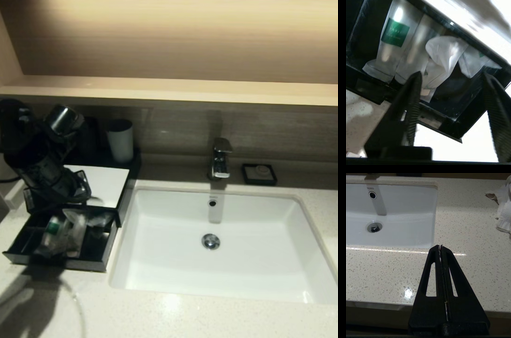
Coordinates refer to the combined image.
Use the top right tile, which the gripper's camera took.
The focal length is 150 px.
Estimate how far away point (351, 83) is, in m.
0.182
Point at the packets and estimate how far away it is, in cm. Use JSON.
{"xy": [393, 43], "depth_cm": 18.0}
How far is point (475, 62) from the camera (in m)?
0.183
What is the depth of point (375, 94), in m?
0.190
